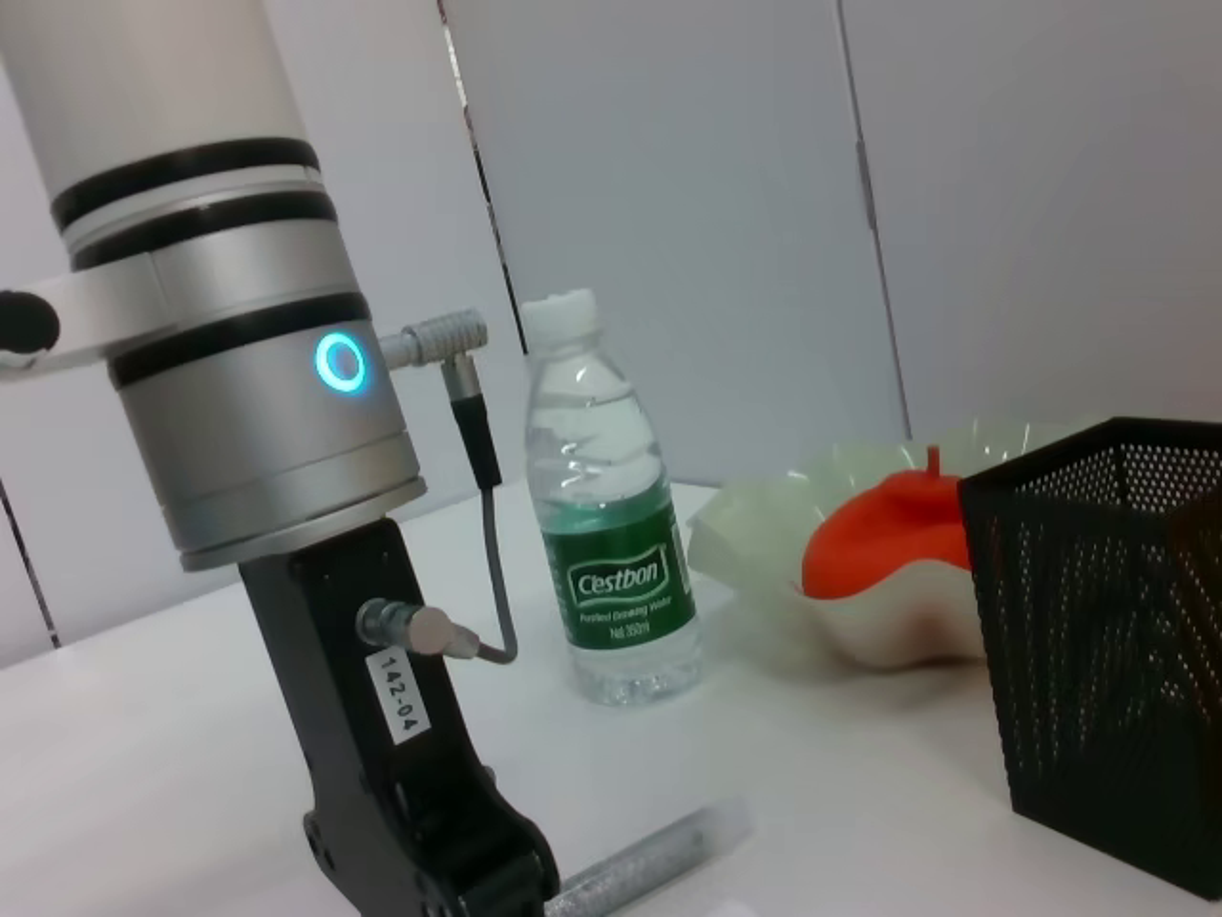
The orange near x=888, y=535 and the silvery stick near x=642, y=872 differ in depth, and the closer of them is the silvery stick.
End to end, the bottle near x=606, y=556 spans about 0.178 meters.
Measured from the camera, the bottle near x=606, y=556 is 0.484 meters away.
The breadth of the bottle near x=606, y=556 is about 0.059 meters.
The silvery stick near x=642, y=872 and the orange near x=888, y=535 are 0.182 meters apart.
